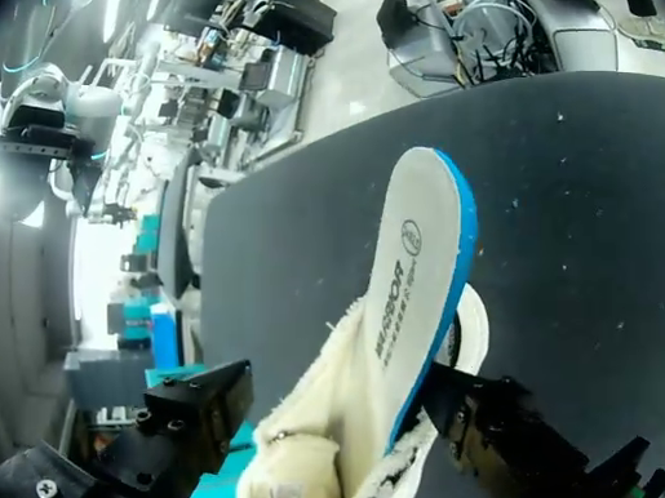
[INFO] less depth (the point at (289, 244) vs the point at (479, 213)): the point at (479, 213)
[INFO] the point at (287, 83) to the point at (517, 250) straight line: 1926 mm
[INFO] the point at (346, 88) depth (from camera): 1400 mm
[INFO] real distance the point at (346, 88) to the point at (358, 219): 1492 mm
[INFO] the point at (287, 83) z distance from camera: 1617 mm
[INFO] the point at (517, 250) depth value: 128 mm
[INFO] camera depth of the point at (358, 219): 226 mm
